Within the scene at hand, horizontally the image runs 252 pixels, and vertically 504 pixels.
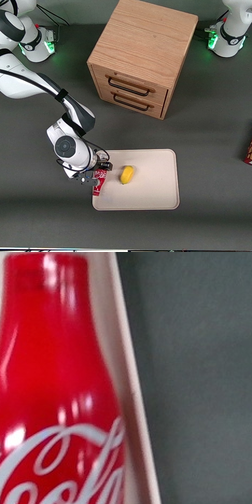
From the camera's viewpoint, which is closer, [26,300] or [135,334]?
[26,300]

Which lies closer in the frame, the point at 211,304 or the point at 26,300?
the point at 26,300

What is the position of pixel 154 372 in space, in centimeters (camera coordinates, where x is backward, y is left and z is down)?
(-16.9, -1.1, -0.2)

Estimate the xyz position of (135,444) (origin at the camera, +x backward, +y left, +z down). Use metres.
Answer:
(-0.171, -0.003, 0.027)

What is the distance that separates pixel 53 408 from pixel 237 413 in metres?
0.080

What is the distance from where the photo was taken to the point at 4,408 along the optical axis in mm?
123

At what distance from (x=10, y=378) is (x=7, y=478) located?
3.0 cm

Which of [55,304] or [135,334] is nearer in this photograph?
[55,304]

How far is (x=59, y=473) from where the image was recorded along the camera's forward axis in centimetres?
12.3

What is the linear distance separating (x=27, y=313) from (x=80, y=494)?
0.192 feet

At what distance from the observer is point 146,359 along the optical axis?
0.170 metres

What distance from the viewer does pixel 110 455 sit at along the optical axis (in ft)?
0.438

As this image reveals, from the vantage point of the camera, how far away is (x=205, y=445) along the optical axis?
170 mm

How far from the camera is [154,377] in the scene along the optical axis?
0.170 m

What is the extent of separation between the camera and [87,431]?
0.417 feet

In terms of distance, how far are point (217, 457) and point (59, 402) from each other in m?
0.077

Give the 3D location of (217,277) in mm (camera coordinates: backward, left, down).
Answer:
(-166, -35, -39)

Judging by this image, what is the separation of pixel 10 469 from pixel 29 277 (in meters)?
0.059

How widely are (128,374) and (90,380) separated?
41 mm

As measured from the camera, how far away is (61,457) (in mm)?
123

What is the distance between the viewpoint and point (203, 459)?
0.170 metres
